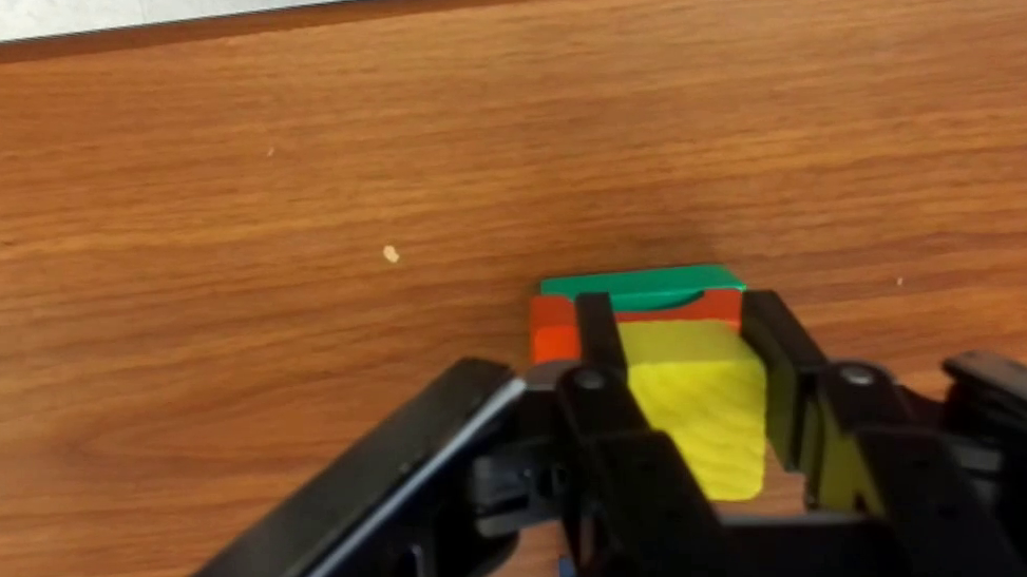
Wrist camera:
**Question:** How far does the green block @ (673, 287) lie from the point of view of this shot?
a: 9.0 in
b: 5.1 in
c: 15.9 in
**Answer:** a

